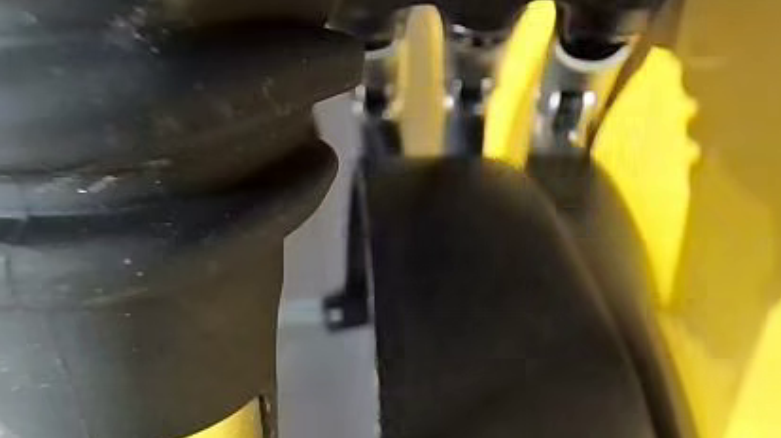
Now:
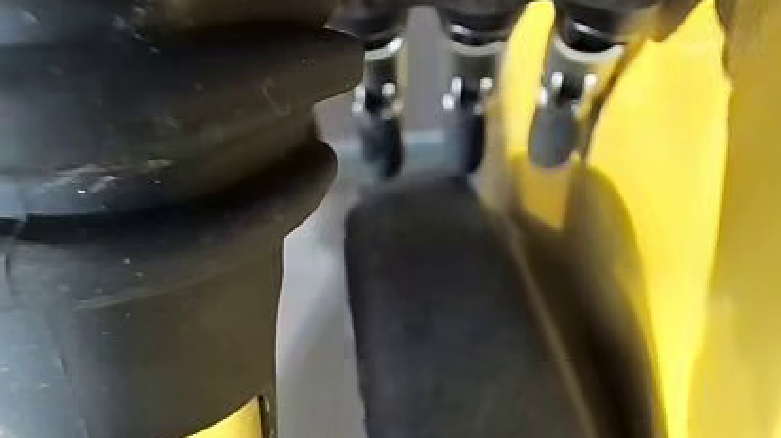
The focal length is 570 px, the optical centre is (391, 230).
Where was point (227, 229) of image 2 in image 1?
on the gripper
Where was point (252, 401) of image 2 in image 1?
on the gripper
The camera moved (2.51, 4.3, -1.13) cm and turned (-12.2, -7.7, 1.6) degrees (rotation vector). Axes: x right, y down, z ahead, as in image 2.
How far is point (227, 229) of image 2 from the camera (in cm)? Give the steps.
Match in image 1: it moves with the camera, so can't triangulate
Depth ~ 5.7 cm
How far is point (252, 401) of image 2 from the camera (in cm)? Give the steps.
Match in image 1: it moves with the camera, so can't triangulate
Depth ~ 7.0 cm
